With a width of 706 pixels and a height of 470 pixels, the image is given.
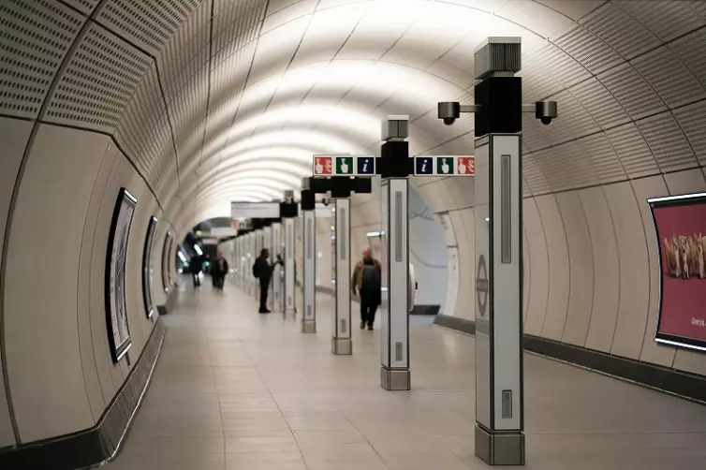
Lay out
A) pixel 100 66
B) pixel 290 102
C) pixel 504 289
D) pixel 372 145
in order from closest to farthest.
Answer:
pixel 100 66 < pixel 504 289 < pixel 290 102 < pixel 372 145

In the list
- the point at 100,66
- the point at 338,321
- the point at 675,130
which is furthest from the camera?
the point at 338,321

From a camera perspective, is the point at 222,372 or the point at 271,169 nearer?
the point at 222,372

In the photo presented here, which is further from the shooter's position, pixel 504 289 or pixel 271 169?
pixel 271 169

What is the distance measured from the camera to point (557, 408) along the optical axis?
34.6 feet

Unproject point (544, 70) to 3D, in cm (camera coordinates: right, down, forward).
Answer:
(250, -214, 1300)

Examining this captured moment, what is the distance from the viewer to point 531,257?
1814 cm

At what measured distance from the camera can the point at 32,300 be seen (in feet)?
22.7

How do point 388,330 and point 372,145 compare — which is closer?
point 388,330

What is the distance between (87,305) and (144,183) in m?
4.70

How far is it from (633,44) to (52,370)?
692 cm

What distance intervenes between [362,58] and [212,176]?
16079 millimetres

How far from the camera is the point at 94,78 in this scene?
6.59 m

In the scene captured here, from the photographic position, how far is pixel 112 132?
7.72 metres

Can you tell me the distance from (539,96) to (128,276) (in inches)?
247

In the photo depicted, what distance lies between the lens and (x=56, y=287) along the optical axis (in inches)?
285

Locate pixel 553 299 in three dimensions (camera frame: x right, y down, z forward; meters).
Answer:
(3.38, 1.08, 16.78)

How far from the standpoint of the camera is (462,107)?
813 centimetres

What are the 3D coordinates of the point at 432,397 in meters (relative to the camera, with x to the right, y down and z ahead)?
(0.90, 1.85, 11.33)

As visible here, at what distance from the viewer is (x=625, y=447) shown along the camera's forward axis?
8.37 meters

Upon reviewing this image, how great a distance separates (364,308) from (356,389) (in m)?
10.0

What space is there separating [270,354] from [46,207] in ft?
31.7

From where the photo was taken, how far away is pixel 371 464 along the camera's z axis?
24.7ft
